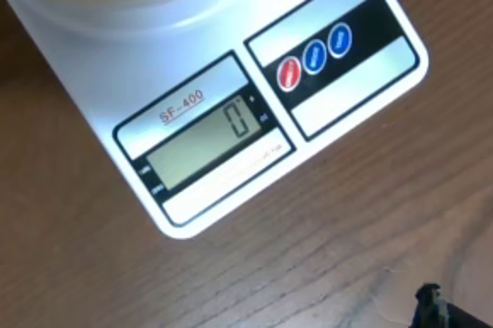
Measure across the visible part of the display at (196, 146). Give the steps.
Real span ≈ 5.1 cm
Endpoints: (156, 174), (250, 112)
Span in the image = √((250 - 156)² + (174 - 112)²) = 113 px
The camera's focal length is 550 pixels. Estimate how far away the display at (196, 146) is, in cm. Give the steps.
Distance from the camera = focal length · real span / span in the image = 550 · 5.1 / 113 = 24.8 cm
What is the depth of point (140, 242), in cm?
26.8
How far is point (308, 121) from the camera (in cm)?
25.6
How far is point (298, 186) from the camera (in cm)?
27.0
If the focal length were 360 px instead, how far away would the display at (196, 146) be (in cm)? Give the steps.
Distance from the camera = focal length · real span / span in the image = 360 · 5.1 / 113 = 16.2 cm
